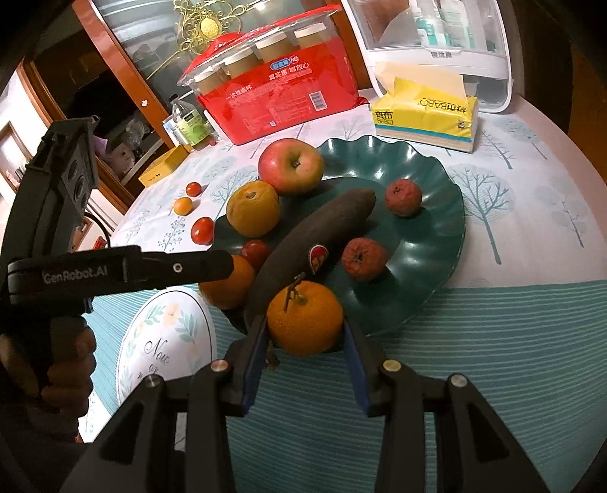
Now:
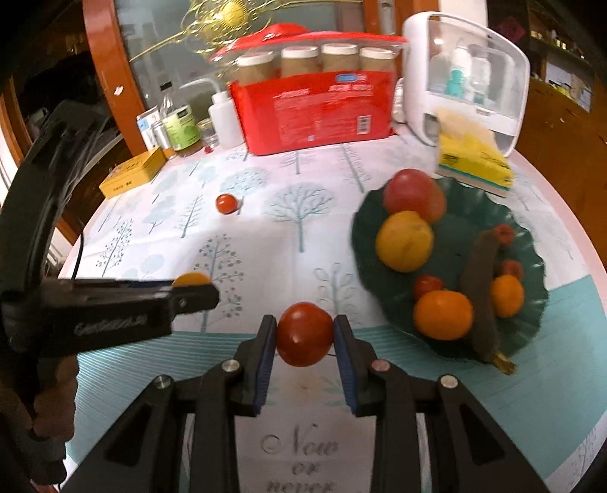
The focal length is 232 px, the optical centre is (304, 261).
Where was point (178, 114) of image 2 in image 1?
[185, 118]
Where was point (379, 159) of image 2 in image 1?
[324, 133]
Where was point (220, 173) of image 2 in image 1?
[209, 164]
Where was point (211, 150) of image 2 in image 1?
[215, 143]
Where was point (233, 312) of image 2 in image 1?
hidden
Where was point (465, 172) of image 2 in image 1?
[406, 127]
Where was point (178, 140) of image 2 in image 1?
[190, 138]
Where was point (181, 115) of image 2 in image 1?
[188, 118]
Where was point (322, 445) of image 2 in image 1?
[164, 355]
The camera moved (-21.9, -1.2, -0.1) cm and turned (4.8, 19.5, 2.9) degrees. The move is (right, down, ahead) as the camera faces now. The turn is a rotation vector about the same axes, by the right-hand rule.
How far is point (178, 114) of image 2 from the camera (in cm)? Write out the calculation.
In image 1: (185, 118)
Lens distortion: too large to triangulate
Estimated depth ≈ 38.3 cm
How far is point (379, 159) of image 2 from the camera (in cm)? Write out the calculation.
In image 1: (324, 133)
Lens distortion: too large to triangulate
Estimated depth ≈ 34.7 cm
